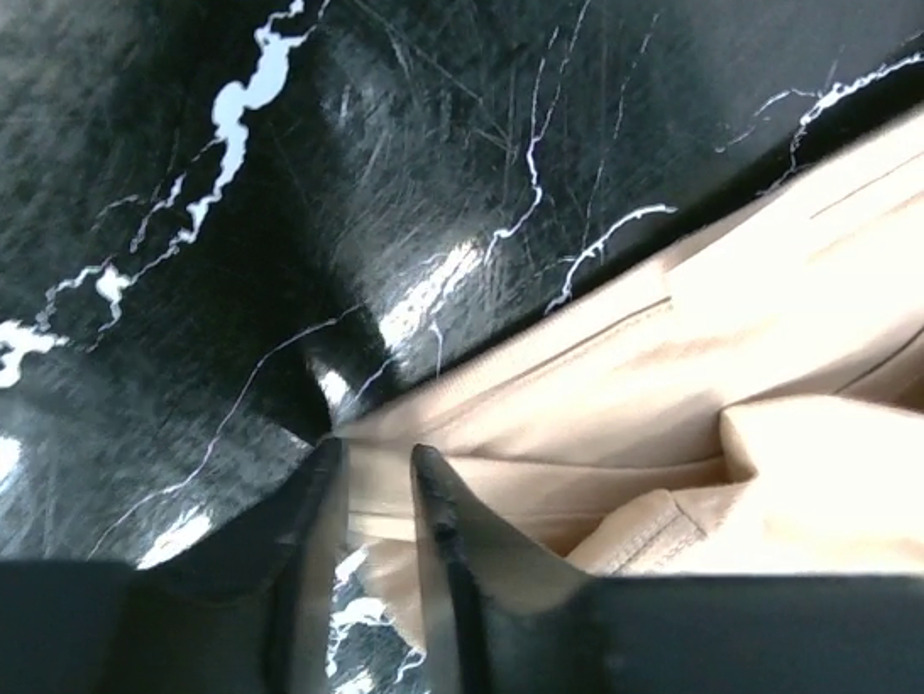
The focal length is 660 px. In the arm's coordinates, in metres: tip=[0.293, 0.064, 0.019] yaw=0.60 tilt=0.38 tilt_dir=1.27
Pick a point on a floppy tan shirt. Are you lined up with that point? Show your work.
Floppy tan shirt: pixel (711, 417)
Where the gripper would land: (368, 440)
Gap right in the picture ≈ 0.098 m
Gap up in the picture ≈ -0.013 m, after correcting for the viewing angle (in raw pixels, the point is above the landing spot)
Picture right, in the arm's axes = (cos(yaw), sin(yaw)) = (cos(0.60), sin(0.60)) = (0.825, 0.565)
Picture up, in the arm's axes = (-sin(yaw), cos(yaw)) = (-0.565, 0.825)
Move = gap right · picture right + gap up · picture up = 0.098 · (0.825, 0.565) + (-0.013) · (-0.565, 0.825) = (0.088, 0.045) m
Goal = tip + move = (0.293, 0.064) + (0.088, 0.045) = (0.381, 0.109) m
Length of the move = √(0.088² + 0.045²) = 0.099 m
Lined up (within 0.02 m)? 0.099 ≥ 0.02, so no
